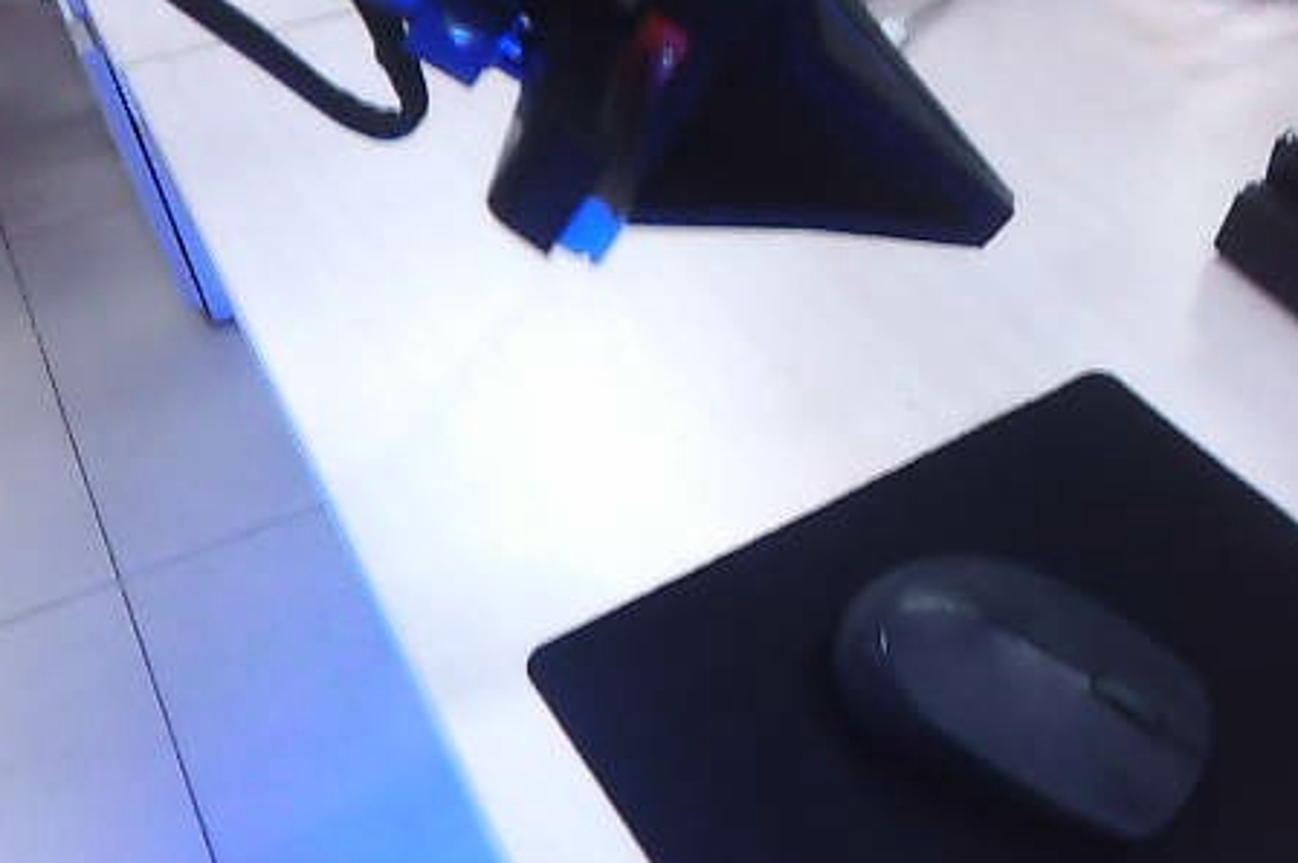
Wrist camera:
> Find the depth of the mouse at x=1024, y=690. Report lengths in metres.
~0.326 metres
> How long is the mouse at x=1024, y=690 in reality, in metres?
~0.096 metres
